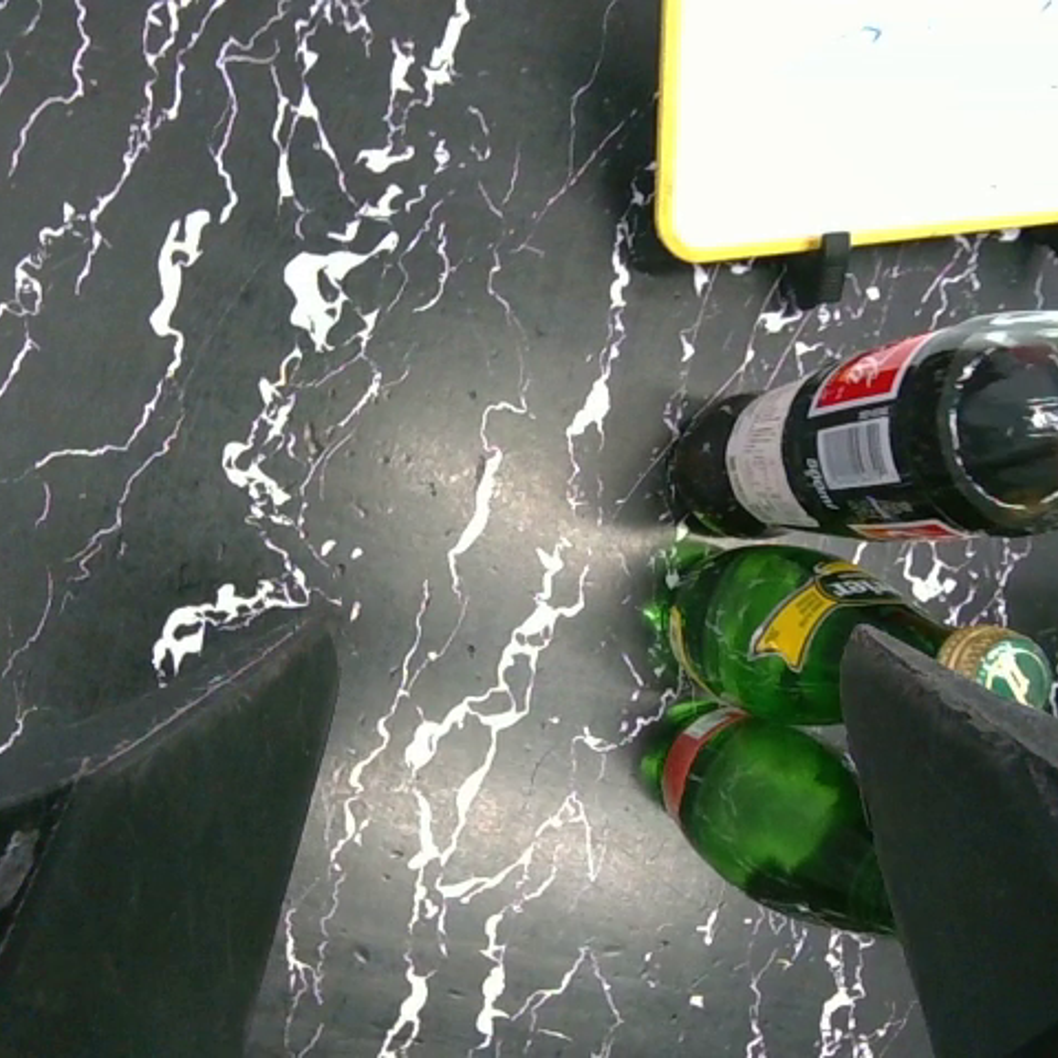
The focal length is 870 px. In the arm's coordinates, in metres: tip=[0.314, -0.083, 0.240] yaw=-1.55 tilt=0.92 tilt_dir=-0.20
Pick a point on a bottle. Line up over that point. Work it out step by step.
Bottle: at (1015, 424)
Where the gripper would land: (441, 587)
Gap right in the picture ≈ 0.112 m
Gap up in the picture ≈ 0.048 m
Picture right, in the arm's axes = (cos(yaw), sin(yaw)) = (cos(-1.55), sin(-1.55)) = (0.021, -1.000)
Picture up, in the arm's axes = (-sin(yaw), cos(yaw)) = (1.000, 0.021)
Move = gap right · picture right + gap up · picture up = 0.112 · (0.021, -1.000) + 0.048 · (1.000, 0.021) = (0.050, -0.111) m
Goal = tip + move = (0.314, -0.083) + (0.050, -0.111) = (0.364, -0.194) m
Length of the move = √(0.050² + (-0.111)²) = 0.122 m
Lined up before moving (within 0.02 m)? 0.122 ≥ 0.02, so no
